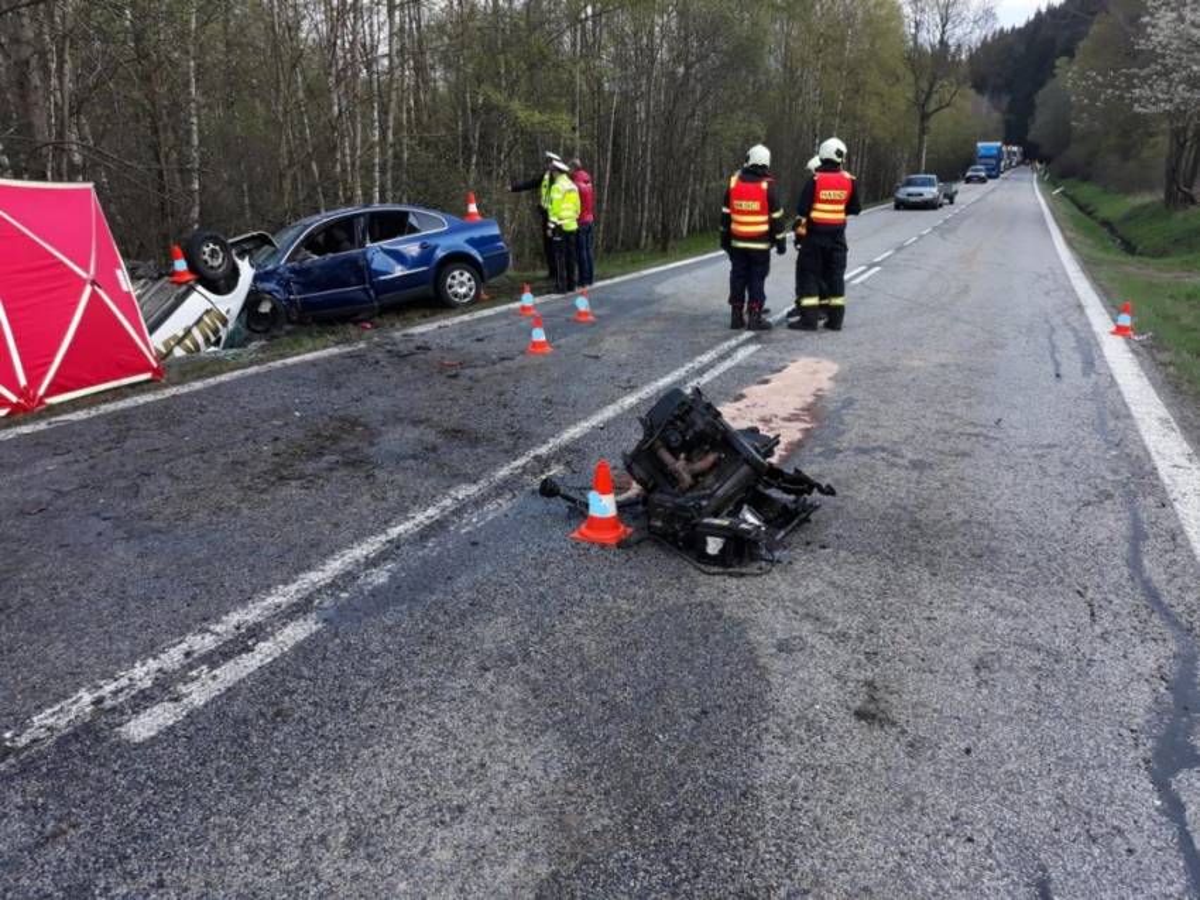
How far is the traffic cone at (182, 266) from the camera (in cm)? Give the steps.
Edges: (172, 244), (190, 282)
True size ≈ 42.6 cm
Apparent size = √((190 - 172)² + (282 - 244)²) = 42 px
Focal length ≈ 810 px
Distance from the camera = focal length · true size / apparent size = 810 · 42.6 / 42 = 821.6 cm
